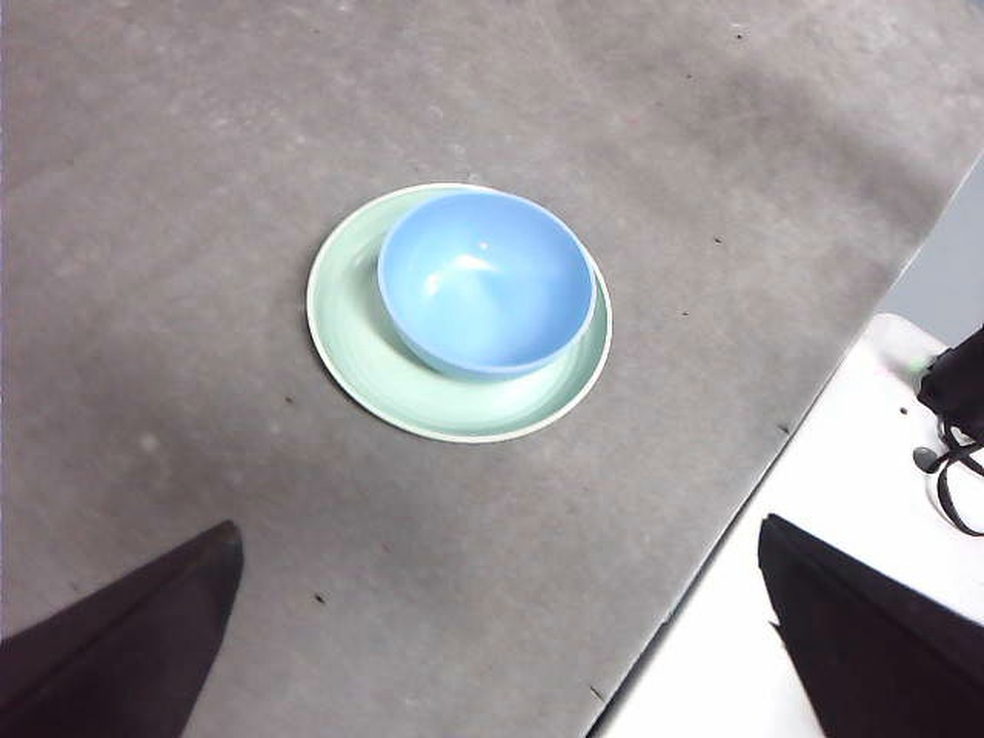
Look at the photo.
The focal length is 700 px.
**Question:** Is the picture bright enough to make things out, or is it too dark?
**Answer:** Bright enough

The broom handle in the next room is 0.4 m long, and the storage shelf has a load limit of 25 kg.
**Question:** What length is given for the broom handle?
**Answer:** 0.4 m

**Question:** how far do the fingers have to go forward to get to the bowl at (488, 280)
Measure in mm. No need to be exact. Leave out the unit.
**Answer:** 370

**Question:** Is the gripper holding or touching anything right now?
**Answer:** No, nothing

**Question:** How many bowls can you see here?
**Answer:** One

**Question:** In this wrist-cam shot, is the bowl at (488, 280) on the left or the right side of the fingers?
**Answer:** left

